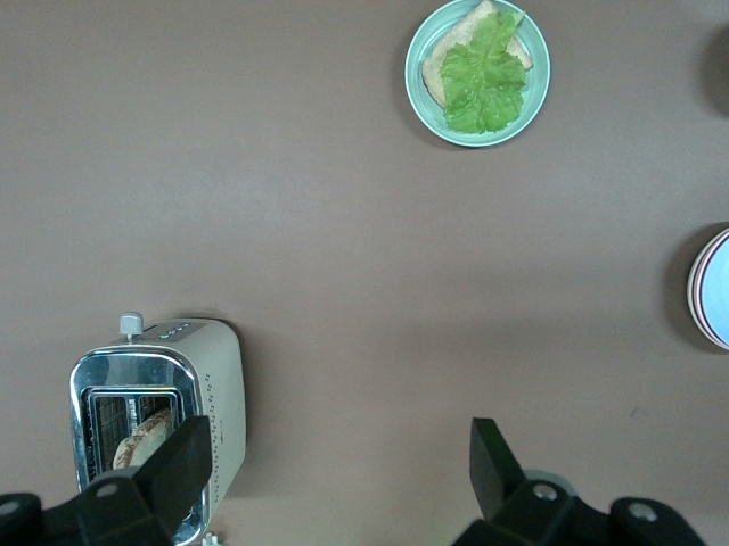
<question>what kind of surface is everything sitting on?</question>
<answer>Everything is on a plain grey-brown flat surface.</answer>
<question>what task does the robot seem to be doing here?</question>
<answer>It looks like it's making a sandwich.</answer>
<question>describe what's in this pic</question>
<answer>A top-down view of a toaster holding bread, a plate with bread and lettuce, part of a stack of round items at the right edge, and two black gripper fingers at the bottom.</answer>
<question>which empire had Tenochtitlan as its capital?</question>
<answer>The Aztec Empire</answer>
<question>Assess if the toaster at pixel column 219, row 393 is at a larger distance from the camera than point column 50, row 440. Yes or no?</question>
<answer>No</answer>
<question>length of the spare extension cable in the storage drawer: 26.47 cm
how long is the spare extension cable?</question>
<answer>The spare extension cable is 26.47 cm long.</answer>
